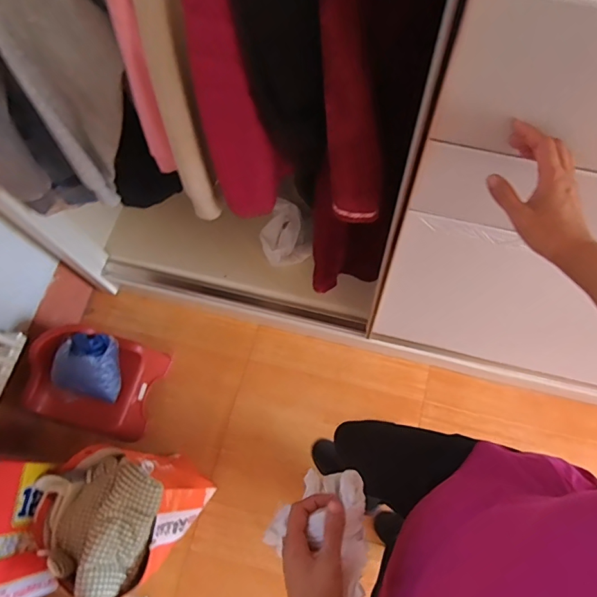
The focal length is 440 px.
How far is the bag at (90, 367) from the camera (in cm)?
123.4
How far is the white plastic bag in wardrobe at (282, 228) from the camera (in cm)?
137.9
